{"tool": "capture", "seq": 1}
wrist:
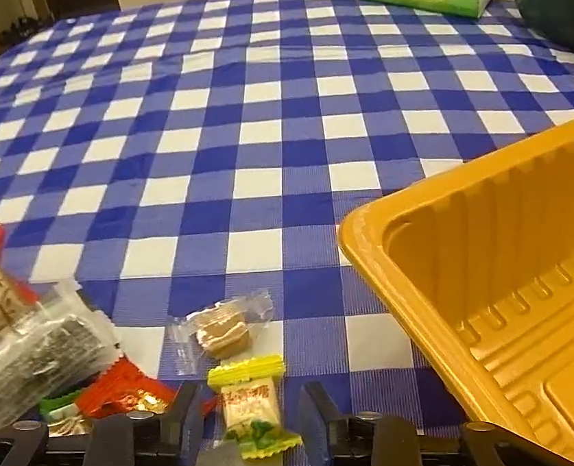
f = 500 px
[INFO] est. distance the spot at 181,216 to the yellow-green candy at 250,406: 13 cm
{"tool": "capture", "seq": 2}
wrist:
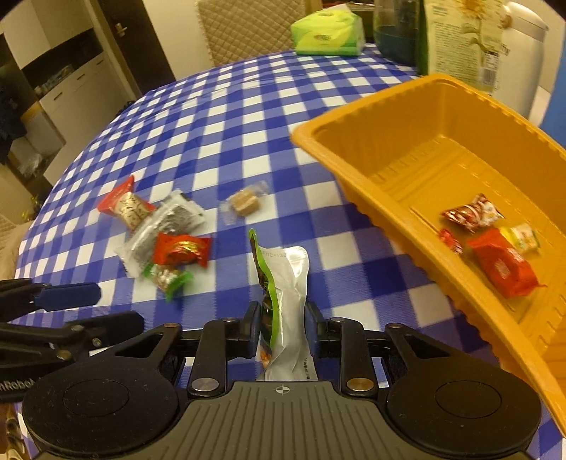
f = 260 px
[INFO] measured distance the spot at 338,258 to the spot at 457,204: 12 cm
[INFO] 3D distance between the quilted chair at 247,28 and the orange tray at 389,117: 100 cm
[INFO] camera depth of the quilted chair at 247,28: 80 cm
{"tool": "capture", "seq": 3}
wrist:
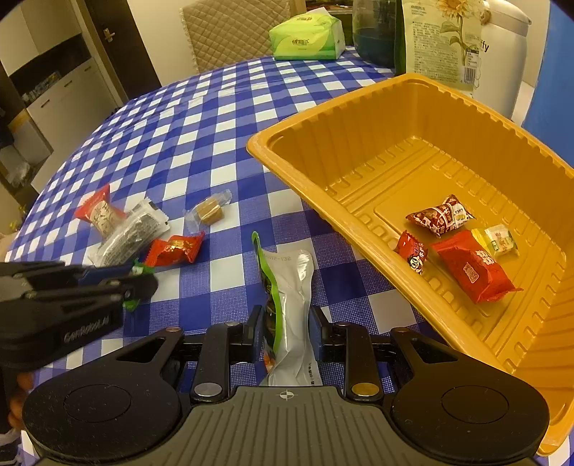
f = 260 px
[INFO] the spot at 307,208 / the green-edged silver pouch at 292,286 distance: 10 cm
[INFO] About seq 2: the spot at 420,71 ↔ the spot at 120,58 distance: 328 cm
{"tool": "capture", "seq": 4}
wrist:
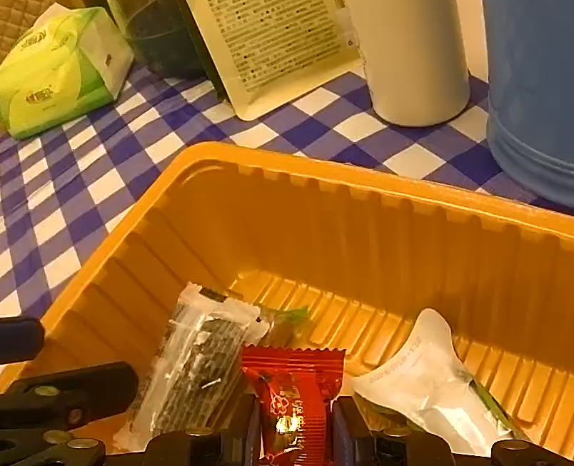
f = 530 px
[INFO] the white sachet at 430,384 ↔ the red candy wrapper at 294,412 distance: 8 cm
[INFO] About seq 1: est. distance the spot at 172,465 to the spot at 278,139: 27 cm
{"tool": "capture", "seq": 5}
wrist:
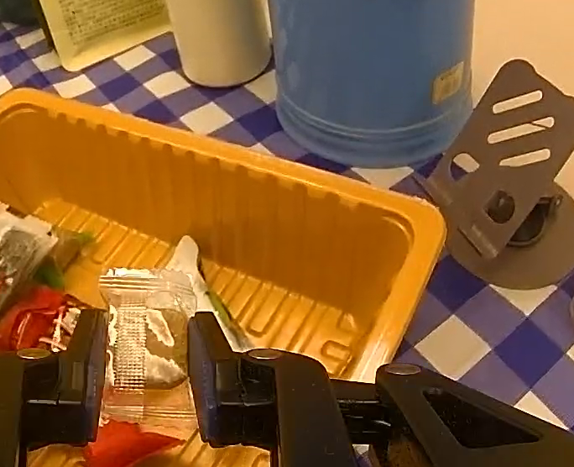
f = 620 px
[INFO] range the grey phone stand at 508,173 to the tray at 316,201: 10 cm
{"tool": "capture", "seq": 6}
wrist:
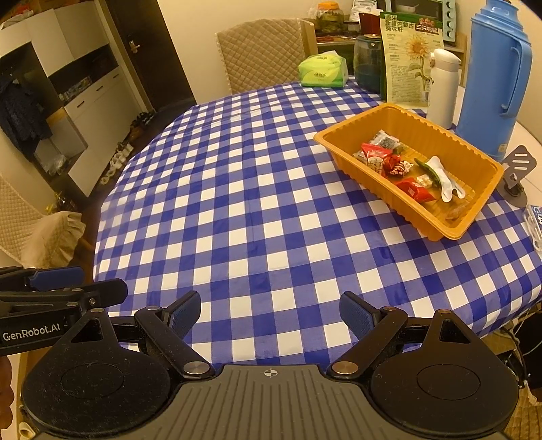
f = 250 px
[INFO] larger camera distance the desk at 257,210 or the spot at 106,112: the spot at 106,112
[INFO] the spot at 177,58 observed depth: 239 cm
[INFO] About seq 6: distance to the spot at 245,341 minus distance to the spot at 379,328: 21 cm
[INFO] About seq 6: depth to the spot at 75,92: 176 cm
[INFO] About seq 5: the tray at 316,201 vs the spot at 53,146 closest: the tray at 316,201
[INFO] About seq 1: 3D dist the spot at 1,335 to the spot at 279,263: 14 cm
